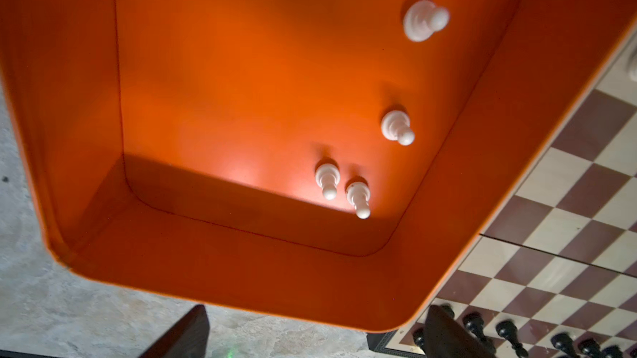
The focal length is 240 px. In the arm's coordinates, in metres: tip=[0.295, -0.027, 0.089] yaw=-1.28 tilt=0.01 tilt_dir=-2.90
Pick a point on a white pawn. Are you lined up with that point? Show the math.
White pawn: at (358, 189)
Going straight down, the gripper lands at: (313, 201)
Gap right in the picture ≈ 0.029 m
Gap up in the picture ≈ 0.012 m
Picture right, in the arm's axes = (cos(yaw), sin(yaw)) = (cos(-1.28), sin(-1.28)) = (0.287, -0.958)
Picture up, in the arm's axes = (-sin(yaw), cos(yaw)) = (0.958, 0.287)
Move = gap right × picture right + gap up × picture up = 0.029 × (0.287, -0.958) + 0.012 × (0.958, 0.287) = (0.020, -0.024) m
New position = tip + move = (0.295, -0.027) + (0.020, -0.024) = (0.315, -0.051) m
Length of the move = √(0.020² + (-0.024)²) = 0.031 m
Lined up (within 0.02 m)? 0.031 ≥ 0.02, so no
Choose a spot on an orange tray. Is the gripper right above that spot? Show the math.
Orange tray: at (195, 74)
Going straight down, the gripper lands at: (313, 201)
Gap right in the picture ≈ -0.062 m
Gap up in the picture ≈ 0.075 m
Picture right, in the arm's axes = (cos(yaw), sin(yaw)) = (cos(-1.28), sin(-1.28)) = (0.287, -0.958)
Picture up, in the arm's axes = (-sin(yaw), cos(yaw)) = (0.958, 0.287)
Move = gap right × picture right + gap up × picture up = -0.062 × (0.287, -0.958) + 0.075 × (0.958, 0.287) = (0.054, 0.081) m
New position = tip + move = (0.295, -0.027) + (0.054, 0.081) = (0.349, 0.054) m
Length of the move = √(0.054² + 0.081²) = 0.097 m
Lined up (within 0.02 m)? 0.097 ≥ 0.02, so no
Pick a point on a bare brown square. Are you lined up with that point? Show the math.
Bare brown square: at (603, 114)
Going straight down, the gripper lands at: (313, 201)
Gap right in the picture ≈ 0.152 m
Gap up in the picture ≈ 0.059 m
Picture right, in the arm's axes = (cos(yaw), sin(yaw)) = (cos(-1.28), sin(-1.28)) = (0.287, -0.958)
Picture up, in the arm's axes = (-sin(yaw), cos(yaw)) = (0.958, 0.287)
Move = gap right × picture right + gap up × picture up = 0.152 × (0.287, -0.958) + 0.059 × (0.958, 0.287) = (0.100, -0.129) m
New position = tip + move = (0.295, -0.027) + (0.100, -0.129) = (0.395, -0.156) m
Length of the move = √(0.100² + (-0.129)²) = 0.163 m
Lined up (within 0.02 m)? 0.163 ≥ 0.02, so no
